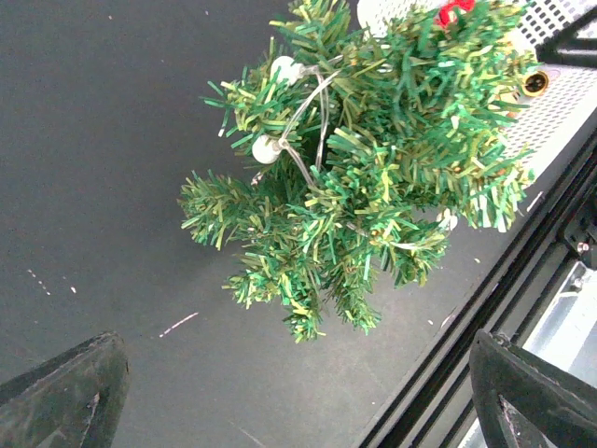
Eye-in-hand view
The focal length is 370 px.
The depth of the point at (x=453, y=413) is 421mm.
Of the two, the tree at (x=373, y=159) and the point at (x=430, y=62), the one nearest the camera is the point at (x=430, y=62).
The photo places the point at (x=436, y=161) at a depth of 175mm.
